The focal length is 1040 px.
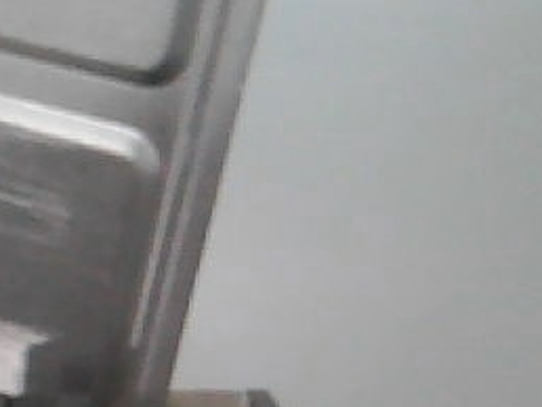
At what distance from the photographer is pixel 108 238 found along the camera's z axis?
123mm

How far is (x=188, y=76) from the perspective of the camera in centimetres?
11.7

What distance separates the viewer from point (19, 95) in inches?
4.73

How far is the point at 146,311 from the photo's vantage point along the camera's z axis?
0.12 meters

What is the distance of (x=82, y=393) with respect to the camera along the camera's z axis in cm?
11.8

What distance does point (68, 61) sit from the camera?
0.12 m

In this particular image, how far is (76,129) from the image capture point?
12.0cm

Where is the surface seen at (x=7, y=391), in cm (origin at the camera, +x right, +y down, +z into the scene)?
(-3.3, 2.4, 12.9)

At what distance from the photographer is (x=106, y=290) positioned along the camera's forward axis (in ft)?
0.41

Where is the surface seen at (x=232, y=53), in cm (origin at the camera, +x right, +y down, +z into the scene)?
(-0.4, -1.7, 11.5)

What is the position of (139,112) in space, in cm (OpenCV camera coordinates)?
(-1.5, -1.1, 12.0)

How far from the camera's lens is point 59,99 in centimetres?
12.0
